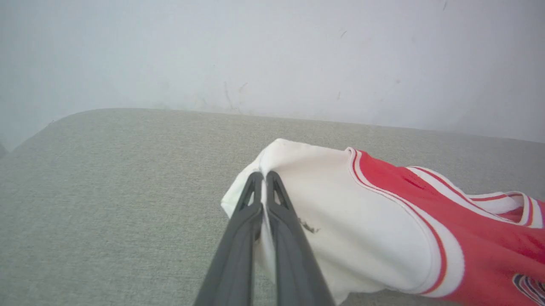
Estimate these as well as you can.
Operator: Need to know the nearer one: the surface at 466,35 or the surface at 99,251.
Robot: The surface at 99,251.
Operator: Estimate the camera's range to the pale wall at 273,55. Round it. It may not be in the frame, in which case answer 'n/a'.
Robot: 0.44 m.
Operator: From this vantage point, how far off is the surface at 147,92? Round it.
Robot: 0.50 m.
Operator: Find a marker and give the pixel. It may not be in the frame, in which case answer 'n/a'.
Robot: n/a
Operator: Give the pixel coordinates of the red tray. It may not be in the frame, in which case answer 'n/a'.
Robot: n/a
